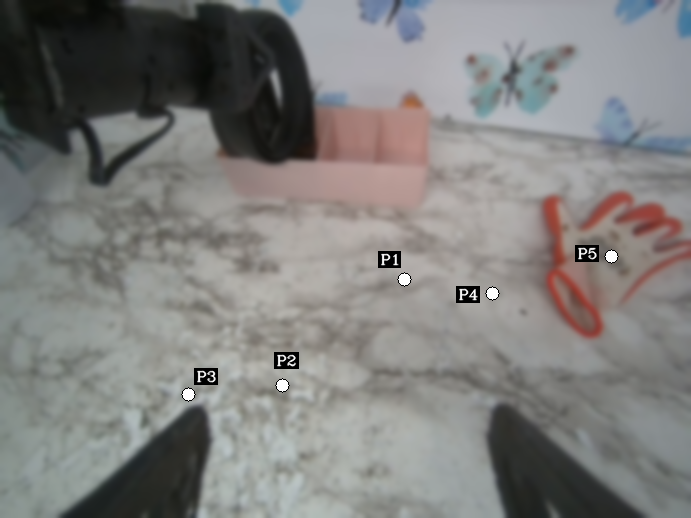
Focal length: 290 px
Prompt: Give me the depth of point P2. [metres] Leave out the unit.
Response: 0.301

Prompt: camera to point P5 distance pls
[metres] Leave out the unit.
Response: 0.329

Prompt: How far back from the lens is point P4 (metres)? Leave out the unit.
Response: 0.337

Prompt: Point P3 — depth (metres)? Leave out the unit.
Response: 0.303

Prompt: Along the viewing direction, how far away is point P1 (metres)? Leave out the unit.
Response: 0.355

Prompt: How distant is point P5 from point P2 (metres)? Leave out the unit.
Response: 0.385

